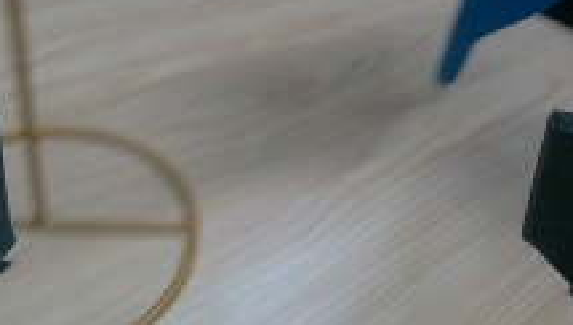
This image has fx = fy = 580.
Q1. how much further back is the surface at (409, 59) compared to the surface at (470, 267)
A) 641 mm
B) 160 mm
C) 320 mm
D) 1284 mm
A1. B

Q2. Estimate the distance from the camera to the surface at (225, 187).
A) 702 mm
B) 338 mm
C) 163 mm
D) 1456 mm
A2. B

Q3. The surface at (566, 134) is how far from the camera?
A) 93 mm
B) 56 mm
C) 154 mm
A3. A

